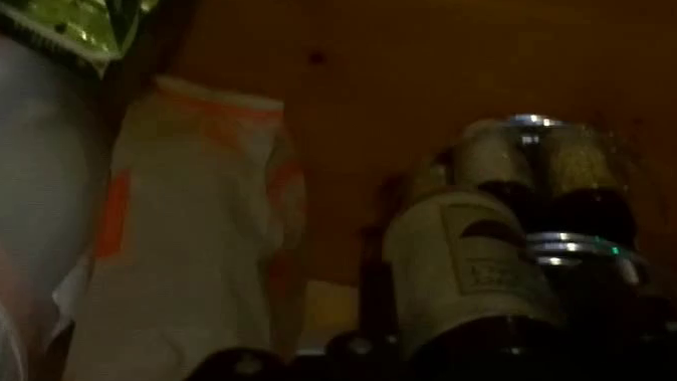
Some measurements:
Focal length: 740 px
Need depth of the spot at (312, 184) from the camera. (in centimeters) Looking through the camera, the spot at (312, 184) is about 50.8cm away.
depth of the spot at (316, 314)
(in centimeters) The spot at (316, 314) is at a depth of 53.0cm.
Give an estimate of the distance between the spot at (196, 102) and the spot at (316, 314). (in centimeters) Taking depth into account, the spot at (196, 102) and the spot at (316, 314) are 17.7cm apart.
